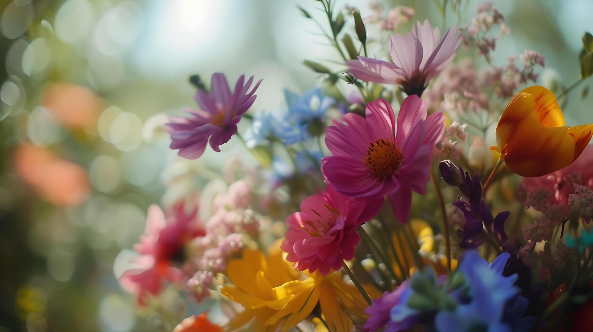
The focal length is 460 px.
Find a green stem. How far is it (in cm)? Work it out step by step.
Pixel: (443, 218)
Edges: (432, 168), (449, 272)
Apparent span = √((449 − 432)² + (272 − 168)²) = 105 px
Real span ≈ 5.9 cm
Distance from the camera = focal length × real span ÷ apparent span = 460 × 5.9 ÷ 105 = 25.8 cm
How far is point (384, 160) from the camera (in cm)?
25.3
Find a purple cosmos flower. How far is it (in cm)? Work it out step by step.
Pixel: (410, 59)
Edges: (358, 78), (461, 40)
Apparent span = √((461 − 358)² + (78 − 40)²) = 110 px
Real span ≈ 6.2 cm
Distance from the camera = focal length × real span ÷ apparent span = 460 × 6.2 ÷ 110 = 25.9 cm
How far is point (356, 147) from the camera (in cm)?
26.4
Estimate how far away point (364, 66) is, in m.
0.253
